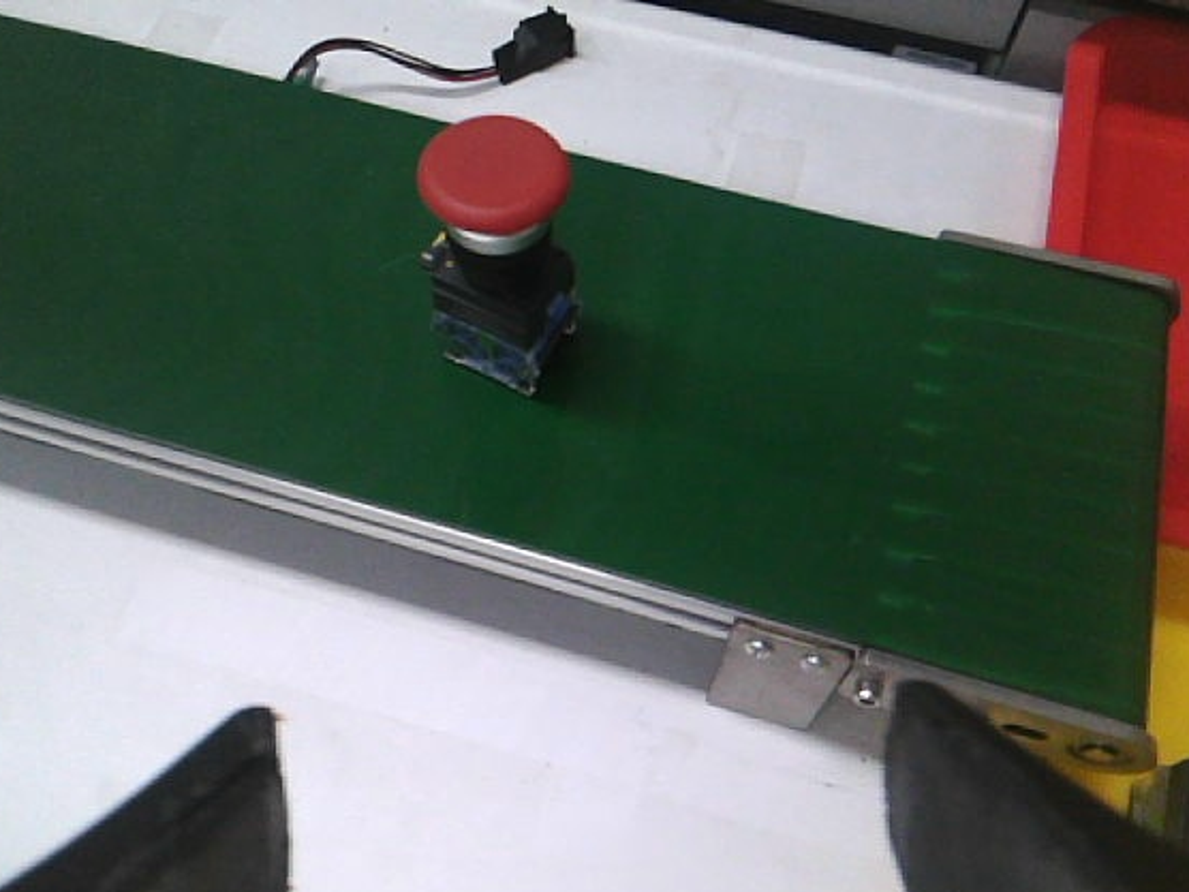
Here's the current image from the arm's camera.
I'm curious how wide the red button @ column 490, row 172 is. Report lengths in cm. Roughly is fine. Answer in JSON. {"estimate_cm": 4}
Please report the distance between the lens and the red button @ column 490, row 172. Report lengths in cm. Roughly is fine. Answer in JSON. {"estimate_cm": 26}
